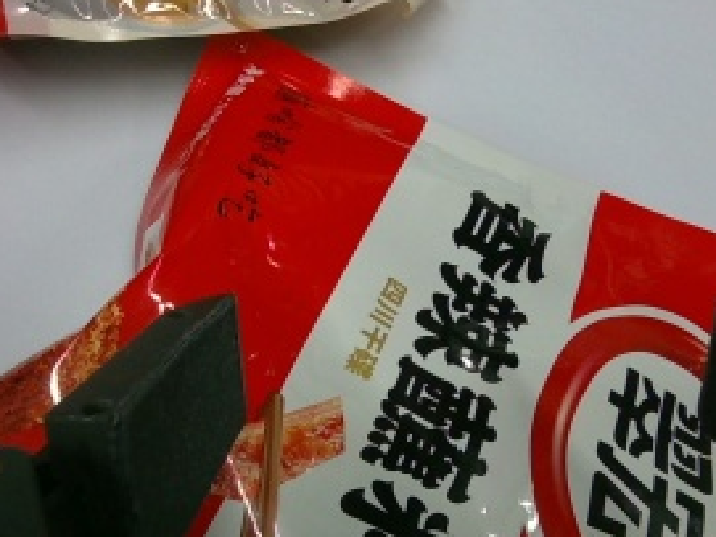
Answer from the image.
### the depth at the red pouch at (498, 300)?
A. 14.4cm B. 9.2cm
A

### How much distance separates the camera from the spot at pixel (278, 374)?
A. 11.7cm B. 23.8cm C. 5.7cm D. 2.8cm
A

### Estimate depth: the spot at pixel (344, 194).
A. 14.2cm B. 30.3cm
A

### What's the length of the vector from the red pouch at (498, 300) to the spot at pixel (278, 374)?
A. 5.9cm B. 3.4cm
A

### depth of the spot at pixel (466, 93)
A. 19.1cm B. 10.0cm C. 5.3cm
A

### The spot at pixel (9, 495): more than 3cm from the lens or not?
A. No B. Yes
B

